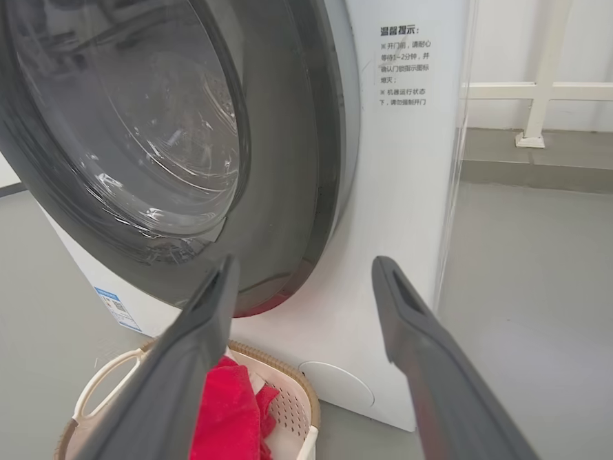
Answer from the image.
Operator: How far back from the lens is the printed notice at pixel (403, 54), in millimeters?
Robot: 213
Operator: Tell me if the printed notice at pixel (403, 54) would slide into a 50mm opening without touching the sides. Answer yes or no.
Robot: yes
